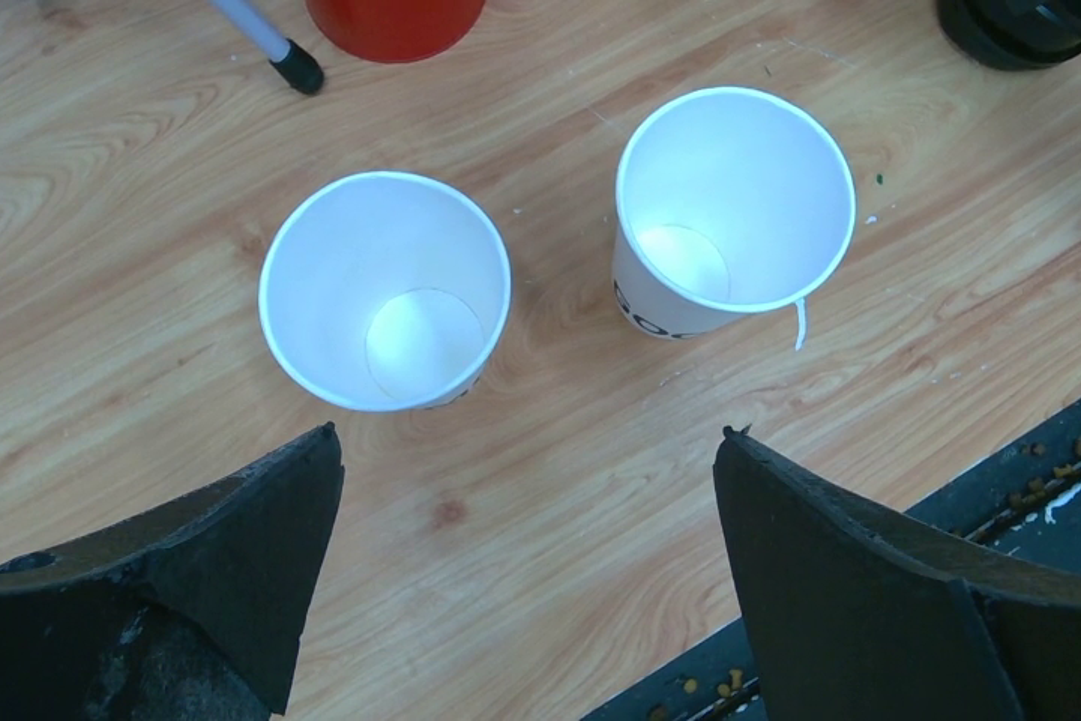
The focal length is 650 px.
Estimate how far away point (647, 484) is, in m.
0.327
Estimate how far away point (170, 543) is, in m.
0.082
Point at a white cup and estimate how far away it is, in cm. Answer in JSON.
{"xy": [731, 181], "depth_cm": 29.0}
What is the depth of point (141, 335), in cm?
33.5
